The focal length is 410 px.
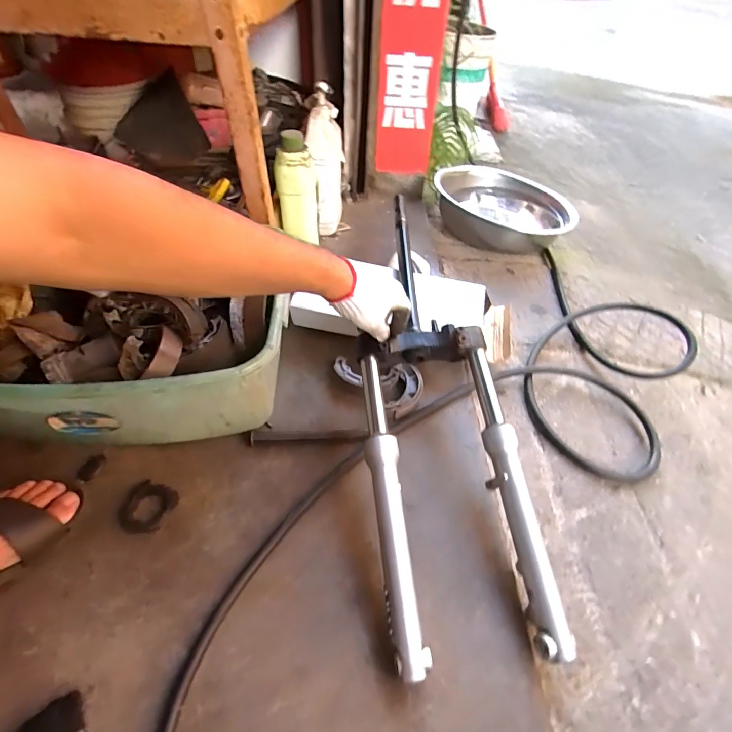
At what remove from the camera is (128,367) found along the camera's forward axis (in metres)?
0.49

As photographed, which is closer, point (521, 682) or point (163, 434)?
point (521, 682)

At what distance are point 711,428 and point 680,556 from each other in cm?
32.4

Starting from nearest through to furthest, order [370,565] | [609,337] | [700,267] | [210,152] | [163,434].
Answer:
1. [370,565]
2. [163,434]
3. [609,337]
4. [210,152]
5. [700,267]

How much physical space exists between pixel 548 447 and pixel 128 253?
599 mm

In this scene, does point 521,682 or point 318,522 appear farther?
point 318,522

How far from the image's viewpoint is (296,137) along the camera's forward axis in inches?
26.35

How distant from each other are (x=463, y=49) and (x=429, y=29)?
2.436 ft

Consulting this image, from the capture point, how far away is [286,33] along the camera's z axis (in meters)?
1.23

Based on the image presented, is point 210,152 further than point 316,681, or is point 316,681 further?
point 210,152

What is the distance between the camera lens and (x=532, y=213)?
1.08 metres

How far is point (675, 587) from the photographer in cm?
50.8

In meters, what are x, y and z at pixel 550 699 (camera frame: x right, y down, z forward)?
(0.187, 0.337, 0.411)

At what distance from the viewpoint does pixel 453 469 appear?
1.866 ft

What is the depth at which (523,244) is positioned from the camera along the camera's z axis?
95.1 centimetres

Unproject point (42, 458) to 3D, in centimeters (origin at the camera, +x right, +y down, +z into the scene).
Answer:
(-46.7, 13.3, 59.9)

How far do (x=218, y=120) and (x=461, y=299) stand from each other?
0.71m

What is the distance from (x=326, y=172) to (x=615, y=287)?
0.77 m

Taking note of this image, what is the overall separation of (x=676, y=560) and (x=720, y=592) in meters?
0.06

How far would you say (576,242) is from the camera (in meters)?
1.15

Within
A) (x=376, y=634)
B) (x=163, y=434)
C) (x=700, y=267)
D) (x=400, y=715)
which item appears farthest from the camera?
(x=700, y=267)

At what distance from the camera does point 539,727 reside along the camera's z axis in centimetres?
38.2

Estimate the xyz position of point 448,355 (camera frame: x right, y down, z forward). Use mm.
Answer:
(121, -16, 594)
